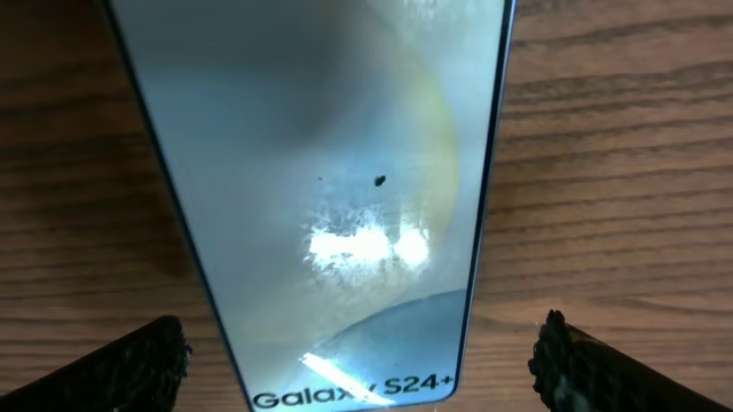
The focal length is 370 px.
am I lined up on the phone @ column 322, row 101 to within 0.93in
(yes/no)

No

